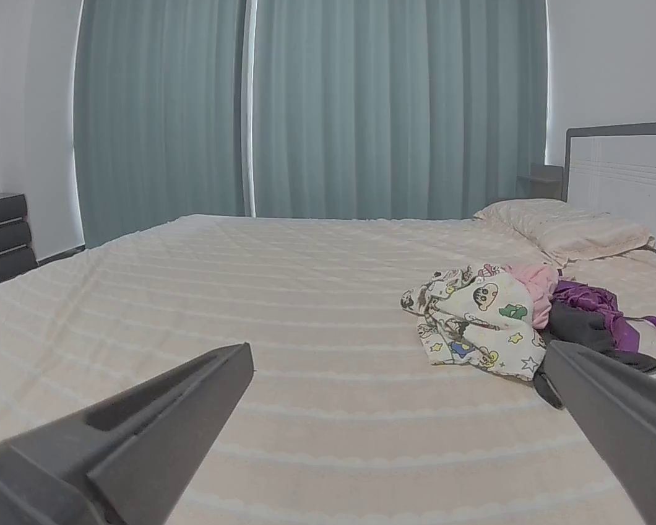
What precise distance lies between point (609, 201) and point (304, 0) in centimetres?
192.3

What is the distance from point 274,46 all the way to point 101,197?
1.730m

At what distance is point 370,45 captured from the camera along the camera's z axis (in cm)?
151.8

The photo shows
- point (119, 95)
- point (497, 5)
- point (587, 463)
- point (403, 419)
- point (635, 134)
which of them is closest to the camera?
point (587, 463)

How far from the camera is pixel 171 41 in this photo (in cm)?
172.8

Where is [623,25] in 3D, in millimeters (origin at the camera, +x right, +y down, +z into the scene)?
(1100, -860, 658)

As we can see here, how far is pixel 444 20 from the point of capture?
1379 mm

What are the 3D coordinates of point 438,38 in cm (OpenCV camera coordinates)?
(58.2, -123.6, 142.7)

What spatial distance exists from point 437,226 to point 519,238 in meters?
0.390

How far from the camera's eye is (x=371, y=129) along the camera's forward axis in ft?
5.528

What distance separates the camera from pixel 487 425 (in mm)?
379

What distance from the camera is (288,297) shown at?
0.789m

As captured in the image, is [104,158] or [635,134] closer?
[635,134]

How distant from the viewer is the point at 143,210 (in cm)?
218.8

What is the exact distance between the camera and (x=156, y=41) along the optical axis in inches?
68.83

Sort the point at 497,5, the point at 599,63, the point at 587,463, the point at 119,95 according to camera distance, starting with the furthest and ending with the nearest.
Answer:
the point at 119,95
the point at 497,5
the point at 599,63
the point at 587,463

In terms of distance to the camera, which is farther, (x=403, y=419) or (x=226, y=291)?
(x=226, y=291)

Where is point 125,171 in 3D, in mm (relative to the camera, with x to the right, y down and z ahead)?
(-1481, -574, 2116)

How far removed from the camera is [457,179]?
1.698m

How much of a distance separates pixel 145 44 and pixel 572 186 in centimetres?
275.5

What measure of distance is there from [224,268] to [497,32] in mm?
1845

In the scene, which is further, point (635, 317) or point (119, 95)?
point (119, 95)

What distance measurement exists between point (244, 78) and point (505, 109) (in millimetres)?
1575
